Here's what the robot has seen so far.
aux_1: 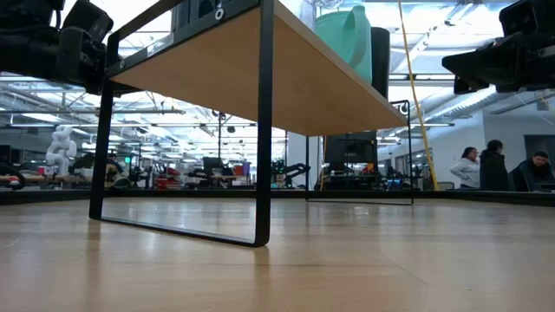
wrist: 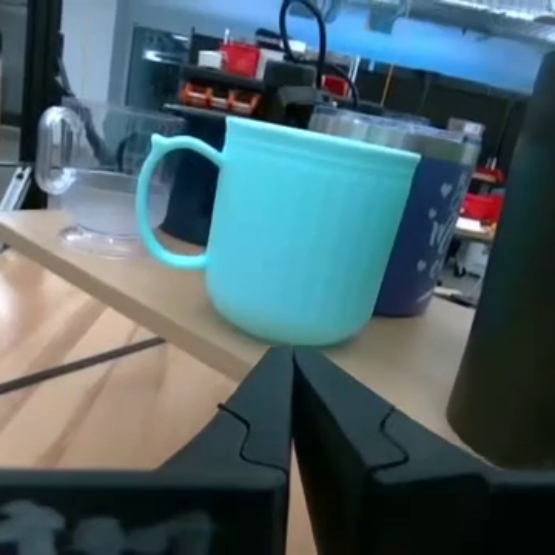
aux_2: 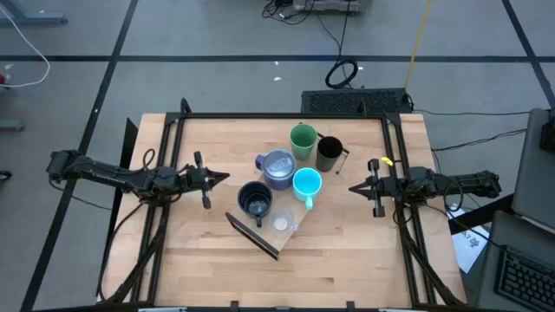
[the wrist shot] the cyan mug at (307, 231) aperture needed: 4.5 inches.
